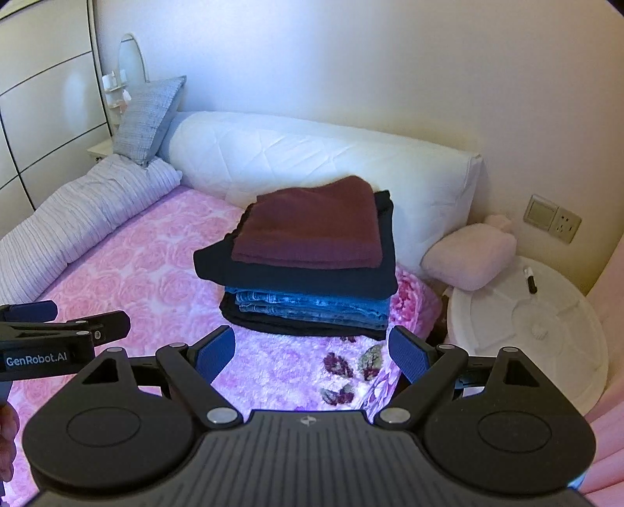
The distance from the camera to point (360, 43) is 604 millimeters.
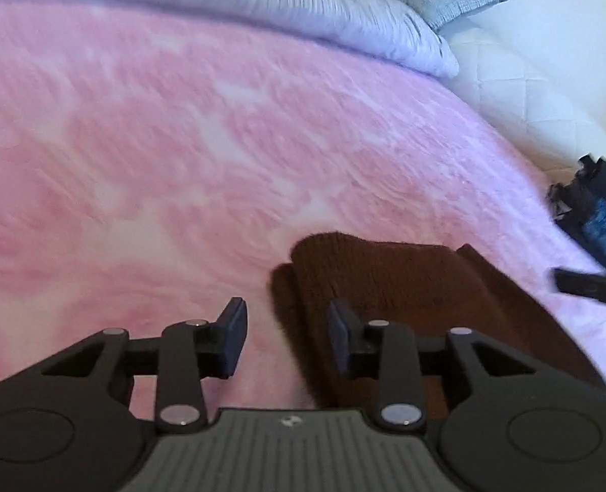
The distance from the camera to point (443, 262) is 271 millimeters.
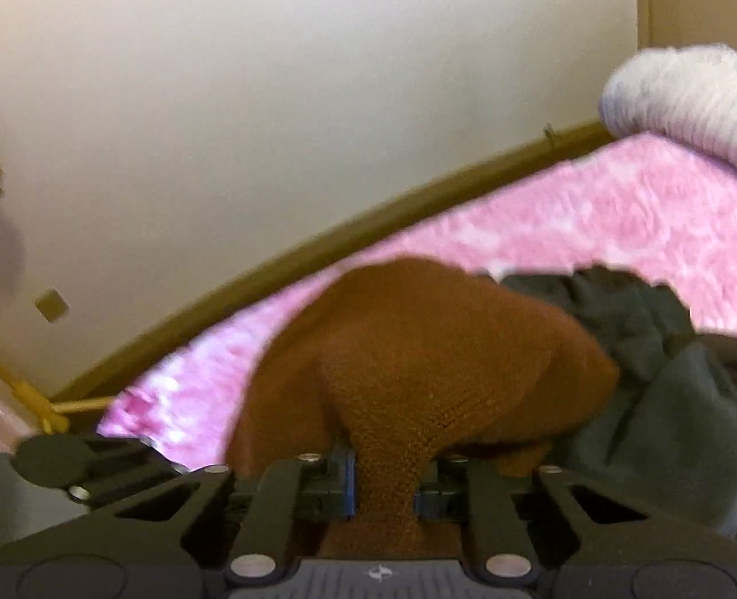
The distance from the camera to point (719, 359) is 195 millimeters.
